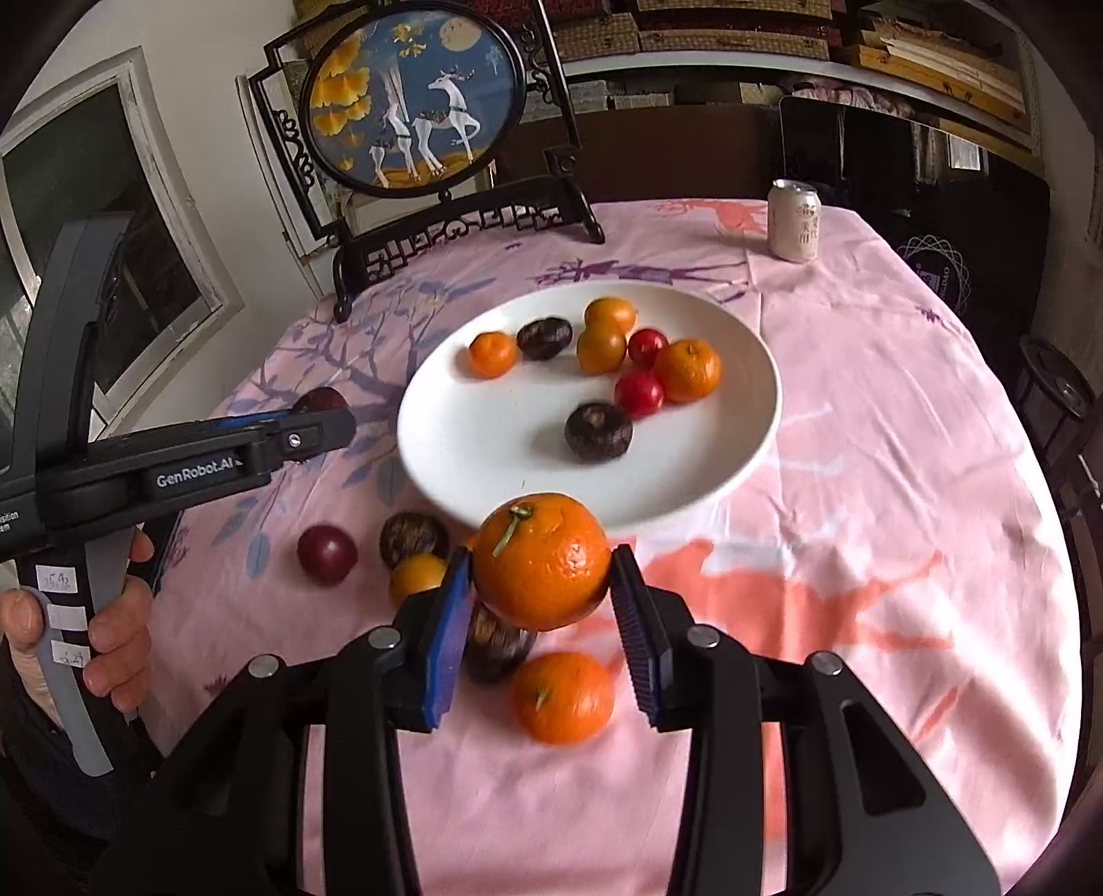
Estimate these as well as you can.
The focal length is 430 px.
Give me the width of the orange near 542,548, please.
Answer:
3.6 cm.
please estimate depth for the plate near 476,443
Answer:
28.8 cm.
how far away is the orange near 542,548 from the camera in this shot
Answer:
10.4 cm.
